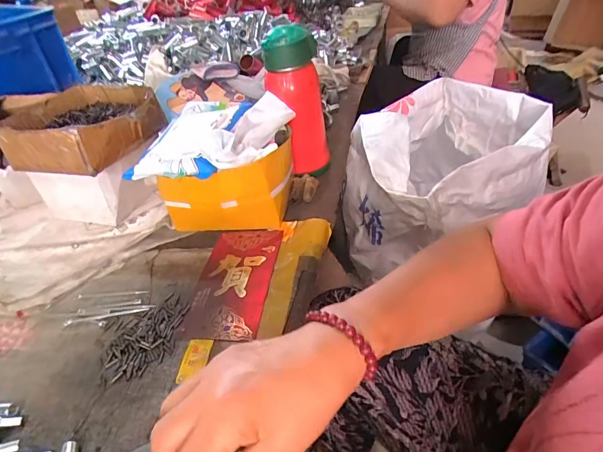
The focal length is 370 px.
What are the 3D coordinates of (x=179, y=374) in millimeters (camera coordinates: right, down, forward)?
(-112, 136, 340)

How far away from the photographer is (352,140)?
2.303 ft

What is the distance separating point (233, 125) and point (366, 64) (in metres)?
0.665

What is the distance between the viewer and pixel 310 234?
1.552 feet

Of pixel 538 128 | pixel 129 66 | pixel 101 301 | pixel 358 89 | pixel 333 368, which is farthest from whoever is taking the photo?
pixel 358 89

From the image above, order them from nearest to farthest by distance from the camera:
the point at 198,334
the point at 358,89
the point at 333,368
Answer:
the point at 333,368
the point at 198,334
the point at 358,89

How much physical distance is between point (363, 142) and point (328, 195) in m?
0.157

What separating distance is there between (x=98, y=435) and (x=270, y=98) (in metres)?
0.421

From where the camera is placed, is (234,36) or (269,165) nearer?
(269,165)

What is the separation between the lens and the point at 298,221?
19.39 inches

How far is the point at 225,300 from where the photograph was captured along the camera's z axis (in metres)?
0.400

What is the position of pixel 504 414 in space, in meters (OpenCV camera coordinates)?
(0.225, 0.209, 0.410)

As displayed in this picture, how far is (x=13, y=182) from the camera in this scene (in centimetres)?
54.6

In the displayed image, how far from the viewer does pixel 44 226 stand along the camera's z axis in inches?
22.05

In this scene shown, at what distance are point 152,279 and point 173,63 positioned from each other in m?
0.617

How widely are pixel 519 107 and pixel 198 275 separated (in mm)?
643

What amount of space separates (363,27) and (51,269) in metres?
1.205

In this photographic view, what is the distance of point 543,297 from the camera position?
0.294 m

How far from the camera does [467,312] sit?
0.333m

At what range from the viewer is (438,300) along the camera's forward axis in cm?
31.2

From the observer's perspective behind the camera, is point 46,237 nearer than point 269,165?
No

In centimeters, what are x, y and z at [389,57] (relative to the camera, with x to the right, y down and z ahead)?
(51.0, -97.8, 215.1)

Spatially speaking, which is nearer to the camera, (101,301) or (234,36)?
(101,301)
